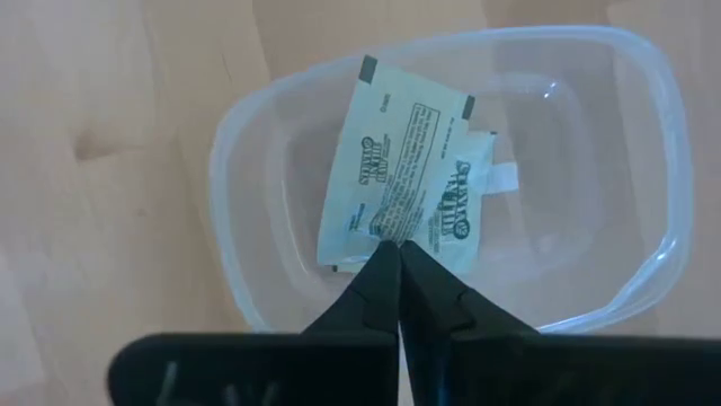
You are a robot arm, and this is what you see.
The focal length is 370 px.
Along the viewing direction, how far away is point (268, 325), in centimeters? A rough figure will do. 17
Distance of point (471, 258) from camera < 6.9 cm? Reply YES or NO. NO
Is it point (319, 133) or point (505, 350) that's farther from the camera? point (319, 133)
What's the range from the camera to point (344, 63), in centimeters? A rough figure will do. 15
Could you estimate how far point (276, 325) is from the camera, in centimeters? A rough figure will do. 17
Work out how far point (33, 297) is from the camera's viewpoint. Report lengths in centimeters. A rough figure will do. 17
Distance of point (276, 325) relative to point (471, 258), in centimeters? A rough figure will do. 9
